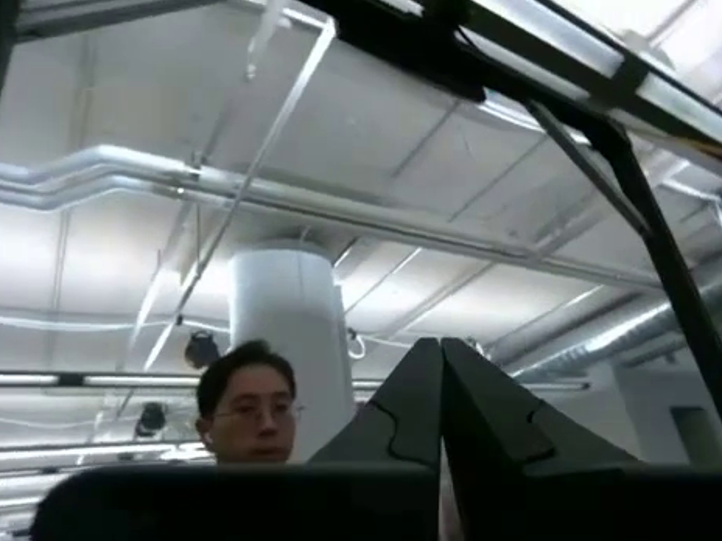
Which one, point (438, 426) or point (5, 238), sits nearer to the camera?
point (438, 426)

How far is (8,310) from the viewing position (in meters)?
3.609

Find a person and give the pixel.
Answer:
[254, 406]

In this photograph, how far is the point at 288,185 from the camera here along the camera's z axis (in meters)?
2.865

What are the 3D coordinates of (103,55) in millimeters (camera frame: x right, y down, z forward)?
(-980, -825, 1998)

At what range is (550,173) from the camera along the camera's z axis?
10.132 ft

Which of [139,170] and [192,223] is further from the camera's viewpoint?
[192,223]

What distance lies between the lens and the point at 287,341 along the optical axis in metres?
3.234

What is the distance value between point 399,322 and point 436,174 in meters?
2.112

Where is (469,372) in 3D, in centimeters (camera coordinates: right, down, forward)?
(1.9, 1.8, 8.6)

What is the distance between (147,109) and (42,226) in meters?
1.168

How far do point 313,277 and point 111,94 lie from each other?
5.582ft

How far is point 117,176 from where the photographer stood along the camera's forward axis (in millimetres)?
2446

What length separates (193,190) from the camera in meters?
2.565

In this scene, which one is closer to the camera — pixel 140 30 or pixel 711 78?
pixel 140 30

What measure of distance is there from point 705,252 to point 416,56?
445.0 cm

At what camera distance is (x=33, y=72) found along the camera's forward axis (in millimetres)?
1979

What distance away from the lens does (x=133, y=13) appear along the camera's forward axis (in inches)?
18.44
